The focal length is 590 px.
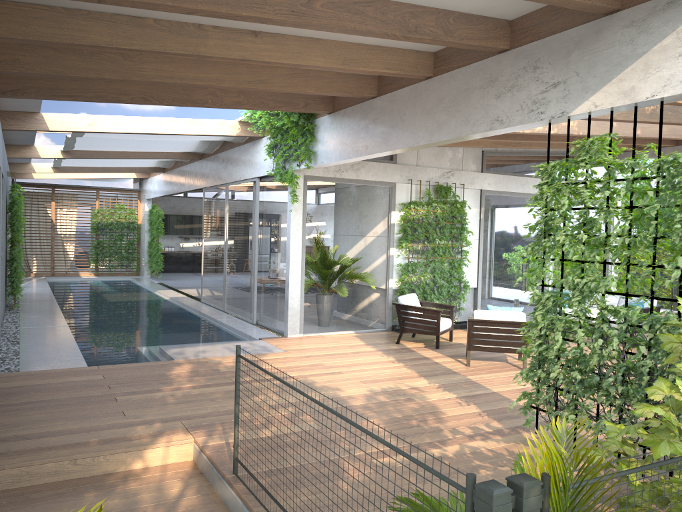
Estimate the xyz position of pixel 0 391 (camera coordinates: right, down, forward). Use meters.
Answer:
(-3.47, 1.38, 6.03)

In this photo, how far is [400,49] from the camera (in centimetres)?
609

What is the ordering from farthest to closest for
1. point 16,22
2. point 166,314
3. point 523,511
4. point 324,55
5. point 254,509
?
1. point 166,314
2. point 324,55
3. point 16,22
4. point 254,509
5. point 523,511

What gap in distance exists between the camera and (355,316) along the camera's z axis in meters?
10.3

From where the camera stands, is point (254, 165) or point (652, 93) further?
point (254, 165)

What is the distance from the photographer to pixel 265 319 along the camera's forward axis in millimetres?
10758

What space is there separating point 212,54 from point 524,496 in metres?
4.47

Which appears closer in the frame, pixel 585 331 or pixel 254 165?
pixel 585 331

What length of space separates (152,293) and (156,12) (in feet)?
40.8

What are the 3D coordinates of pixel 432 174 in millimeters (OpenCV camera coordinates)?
(1684, -1500, 10862)

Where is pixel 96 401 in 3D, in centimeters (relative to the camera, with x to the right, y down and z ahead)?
(-240, 142, 580)

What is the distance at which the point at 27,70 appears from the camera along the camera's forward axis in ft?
18.0

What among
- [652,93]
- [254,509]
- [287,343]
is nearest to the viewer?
[254,509]

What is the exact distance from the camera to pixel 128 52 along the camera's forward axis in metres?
4.95

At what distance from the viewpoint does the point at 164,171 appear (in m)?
18.0

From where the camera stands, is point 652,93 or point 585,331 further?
point 585,331

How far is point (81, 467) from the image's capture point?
4432 millimetres

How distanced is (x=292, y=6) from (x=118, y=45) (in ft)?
5.05

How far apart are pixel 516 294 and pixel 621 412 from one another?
25.8 feet

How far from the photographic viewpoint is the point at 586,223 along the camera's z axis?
472 centimetres

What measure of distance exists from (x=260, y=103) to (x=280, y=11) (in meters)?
3.62

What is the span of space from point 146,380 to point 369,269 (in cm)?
474

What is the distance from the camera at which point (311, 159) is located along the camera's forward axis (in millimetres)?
8733
